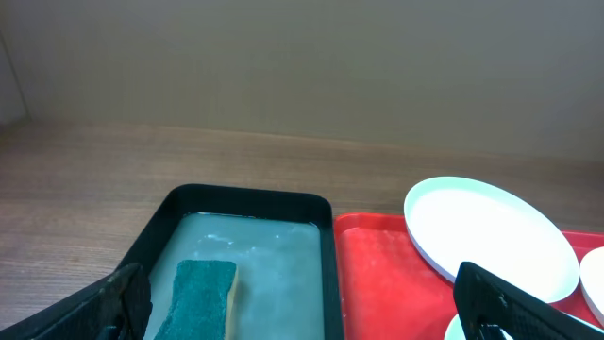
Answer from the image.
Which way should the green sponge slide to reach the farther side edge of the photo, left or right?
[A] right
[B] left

[A]

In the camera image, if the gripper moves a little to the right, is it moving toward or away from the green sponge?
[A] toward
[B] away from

[B]

